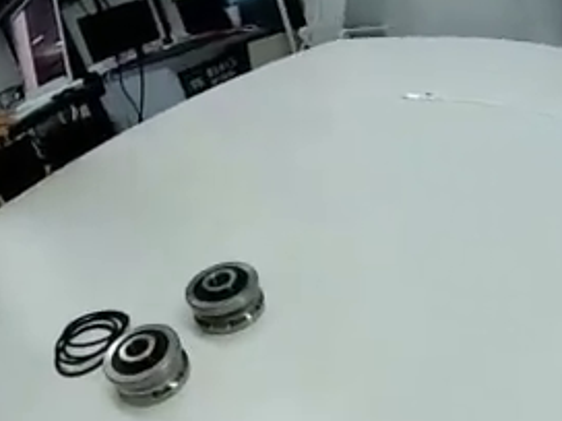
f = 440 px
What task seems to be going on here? Possibly handling or assembling small parts
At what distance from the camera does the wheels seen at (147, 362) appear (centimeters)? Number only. 19.0
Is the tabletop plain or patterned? Plain white
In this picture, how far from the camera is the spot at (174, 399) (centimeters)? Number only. 19.1
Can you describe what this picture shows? Two round metal parts with black centers sit beside a few thin black rings on a white table, with a cluttered room and screens in the background.
